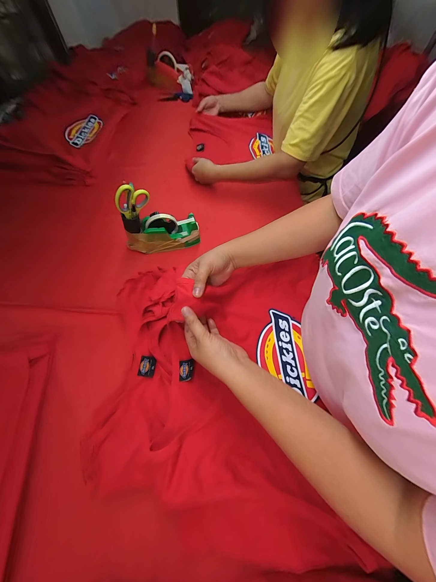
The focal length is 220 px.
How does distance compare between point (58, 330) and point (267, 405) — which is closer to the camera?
point (267, 405)

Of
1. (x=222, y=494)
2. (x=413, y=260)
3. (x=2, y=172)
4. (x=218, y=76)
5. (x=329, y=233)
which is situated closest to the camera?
(x=413, y=260)

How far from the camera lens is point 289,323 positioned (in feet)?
1.622

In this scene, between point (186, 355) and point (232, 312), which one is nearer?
point (186, 355)

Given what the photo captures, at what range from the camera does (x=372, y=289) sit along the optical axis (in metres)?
0.211

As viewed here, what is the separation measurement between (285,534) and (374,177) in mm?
489

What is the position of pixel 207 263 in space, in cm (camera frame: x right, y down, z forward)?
(-2.0, -5.1, 40.8)

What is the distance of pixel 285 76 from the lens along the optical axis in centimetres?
70.2

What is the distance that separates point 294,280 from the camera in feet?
1.776

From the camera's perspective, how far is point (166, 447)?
0.341 meters

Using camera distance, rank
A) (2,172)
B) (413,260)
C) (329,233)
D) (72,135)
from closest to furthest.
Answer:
(413,260), (329,233), (2,172), (72,135)

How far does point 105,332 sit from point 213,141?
32.46 inches

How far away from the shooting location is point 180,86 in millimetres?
1031

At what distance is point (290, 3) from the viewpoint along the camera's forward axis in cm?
56.0

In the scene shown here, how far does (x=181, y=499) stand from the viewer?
1.049 feet

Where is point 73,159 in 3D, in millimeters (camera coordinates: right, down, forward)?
(-482, -438, 721)

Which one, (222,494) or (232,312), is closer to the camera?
(222,494)

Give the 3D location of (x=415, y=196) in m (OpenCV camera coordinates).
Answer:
(0.168, -0.081, 0.184)

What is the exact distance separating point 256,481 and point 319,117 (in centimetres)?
80.7

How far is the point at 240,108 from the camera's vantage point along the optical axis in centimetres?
96.9

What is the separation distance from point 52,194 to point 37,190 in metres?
0.054

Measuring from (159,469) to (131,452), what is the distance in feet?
0.188

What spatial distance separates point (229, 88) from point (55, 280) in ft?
3.970
